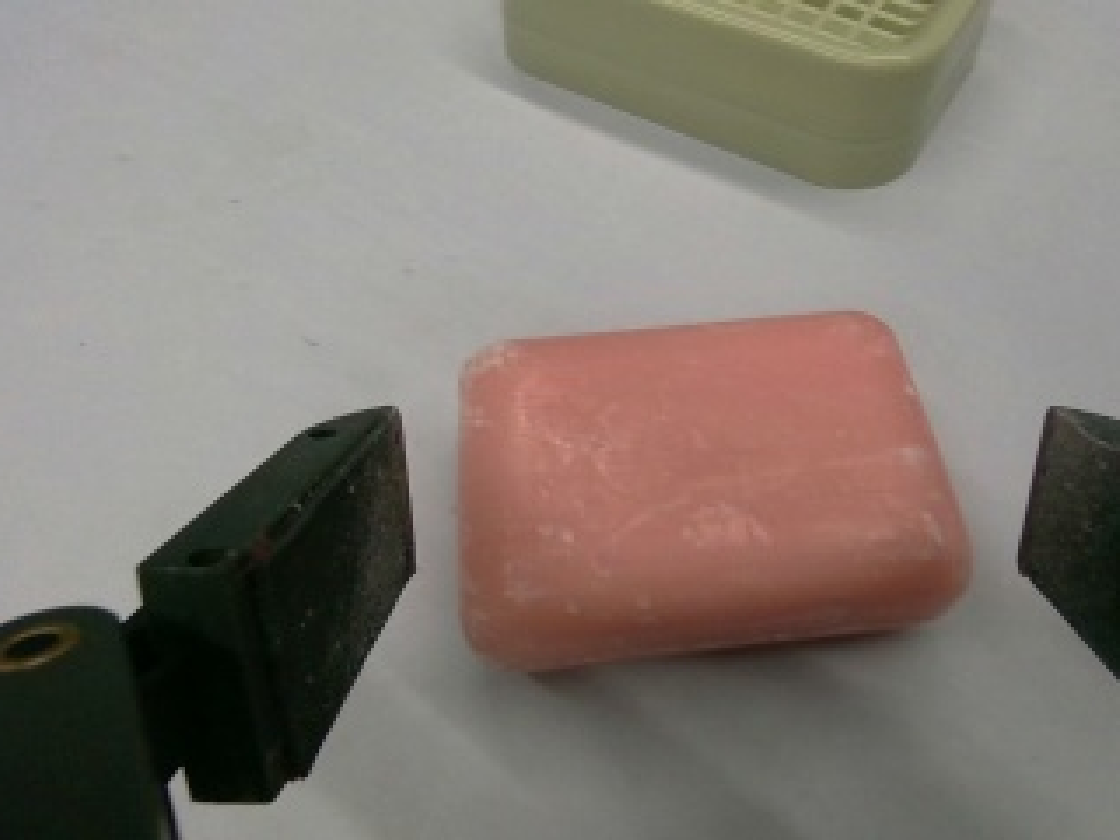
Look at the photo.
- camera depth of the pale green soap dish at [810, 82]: 0.172 m
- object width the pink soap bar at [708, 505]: 0.073 m
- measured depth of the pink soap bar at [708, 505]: 0.112 m
